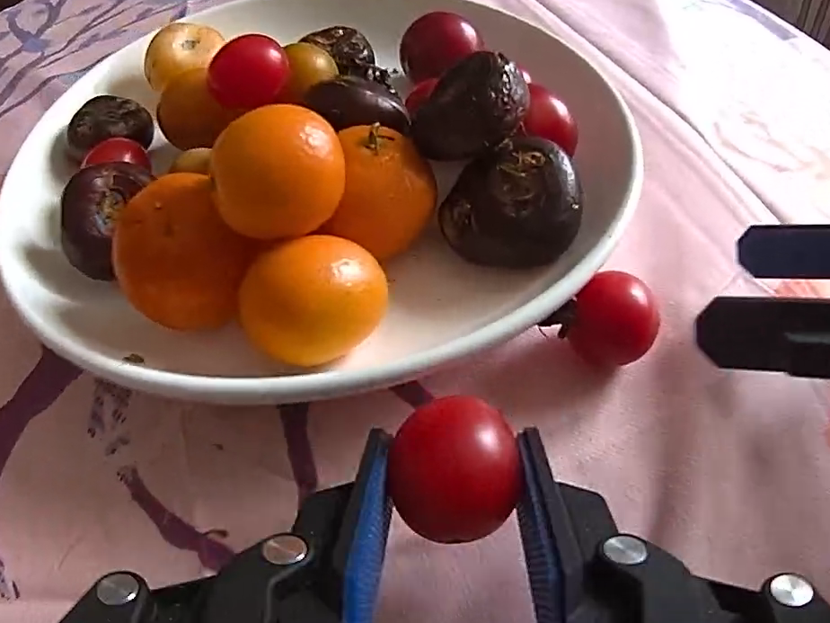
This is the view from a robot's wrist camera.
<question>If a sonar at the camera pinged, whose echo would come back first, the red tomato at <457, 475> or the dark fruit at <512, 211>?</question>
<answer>The red tomato.</answer>
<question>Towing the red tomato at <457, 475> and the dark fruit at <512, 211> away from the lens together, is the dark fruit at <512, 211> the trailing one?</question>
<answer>No.</answer>
